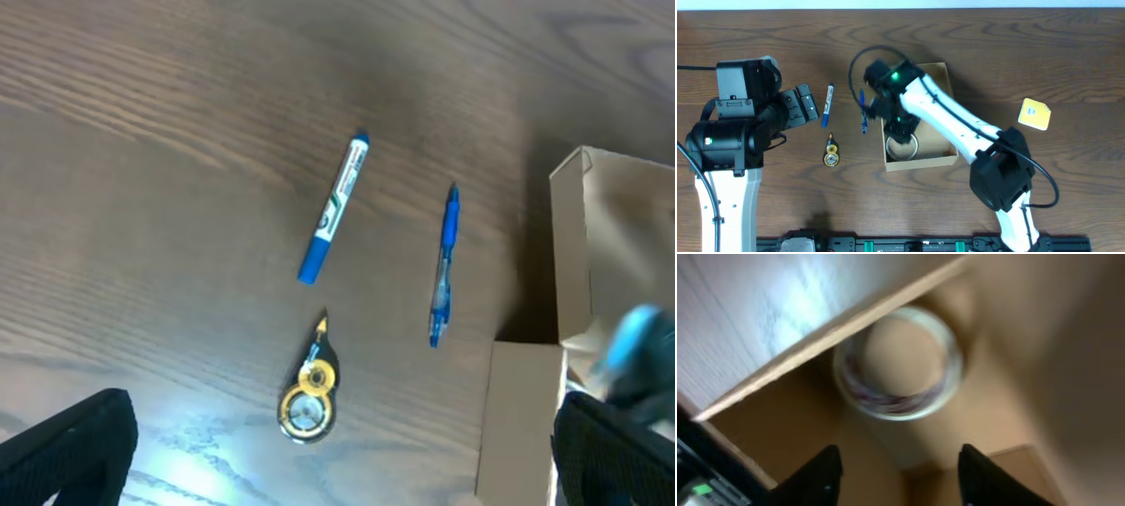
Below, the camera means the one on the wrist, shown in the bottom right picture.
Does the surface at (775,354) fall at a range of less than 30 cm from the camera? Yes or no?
yes

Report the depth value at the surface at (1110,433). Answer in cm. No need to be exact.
around 20 cm

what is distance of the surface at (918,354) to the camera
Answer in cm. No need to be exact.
around 18 cm

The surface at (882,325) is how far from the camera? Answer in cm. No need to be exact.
around 17 cm

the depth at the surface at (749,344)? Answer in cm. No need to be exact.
around 20 cm

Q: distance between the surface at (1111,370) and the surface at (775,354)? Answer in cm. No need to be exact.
around 27 cm

